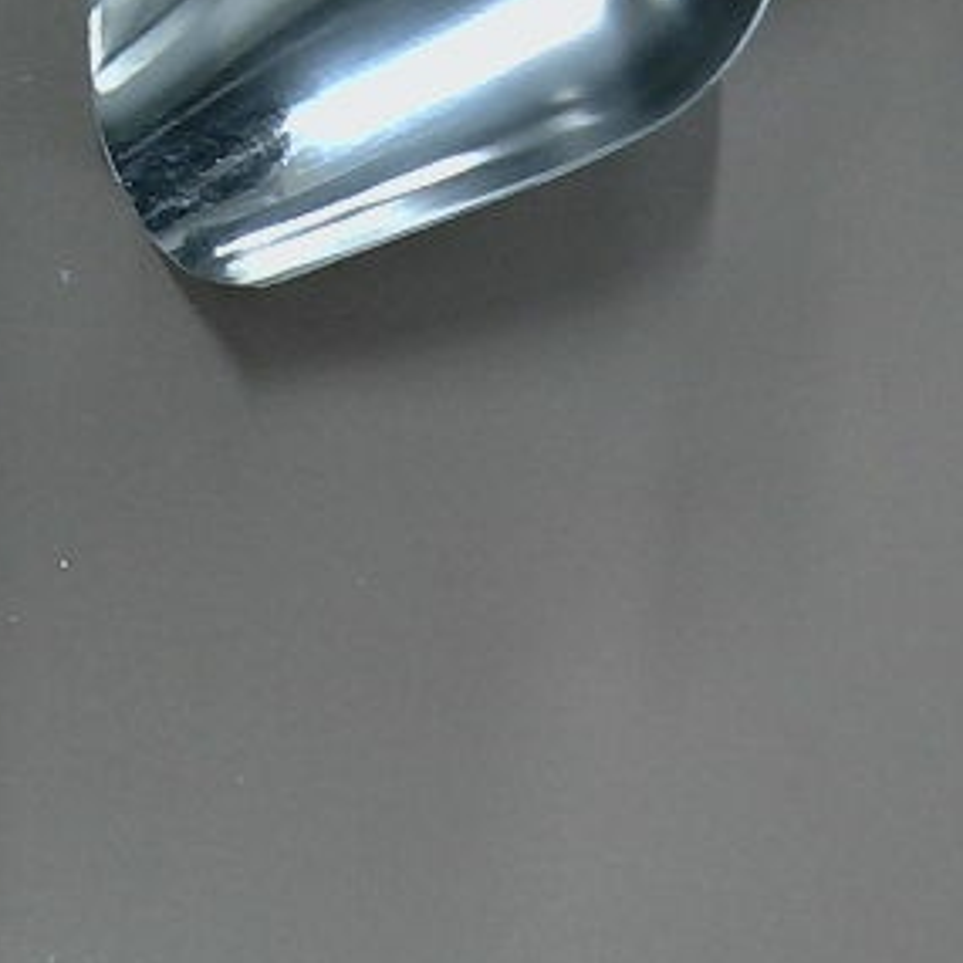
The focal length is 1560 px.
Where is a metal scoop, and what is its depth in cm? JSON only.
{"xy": [346, 55], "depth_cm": 31.8}
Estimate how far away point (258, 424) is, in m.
0.342
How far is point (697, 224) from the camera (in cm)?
34.7
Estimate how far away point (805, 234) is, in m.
0.349
